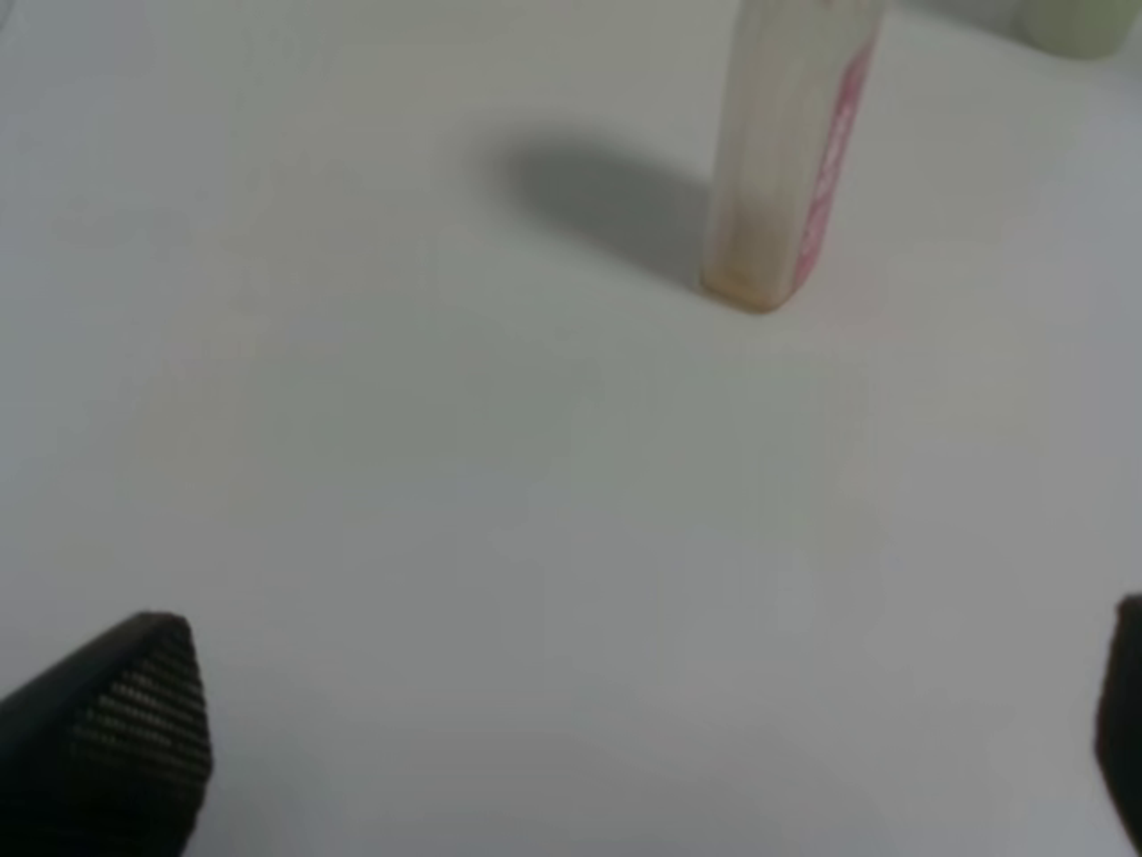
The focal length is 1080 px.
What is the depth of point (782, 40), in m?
0.299
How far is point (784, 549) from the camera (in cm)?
32.0
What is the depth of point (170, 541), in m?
0.319
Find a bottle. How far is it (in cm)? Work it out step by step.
Position in the image: (791, 152)
Opposite edges: (720, 132), (843, 162)
Size in the image = sqrt((843 - 720)^2 + (162 - 132)^2) = 127 px
True size: about 4.0 cm
Distance from the camera = focal length * true size / size in the image = 1080 * 4.0 / 127 = 34.0 cm
